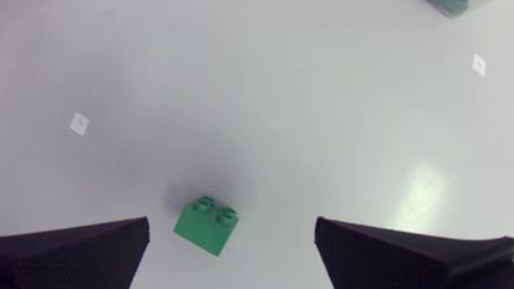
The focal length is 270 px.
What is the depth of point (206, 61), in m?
0.186
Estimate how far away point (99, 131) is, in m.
0.199
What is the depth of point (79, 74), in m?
0.203
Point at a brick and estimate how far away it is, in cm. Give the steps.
Location: (207, 225)
Edge pixels: (181, 210), (230, 236)
Apparent span = sqrt((230 - 181)^2 + (236 - 210)^2) = 55 px
Real span ≈ 3.2 cm
Distance from the camera = focal length * real span / apparent span = 270 * 3.2 / 55 = 15.7 cm
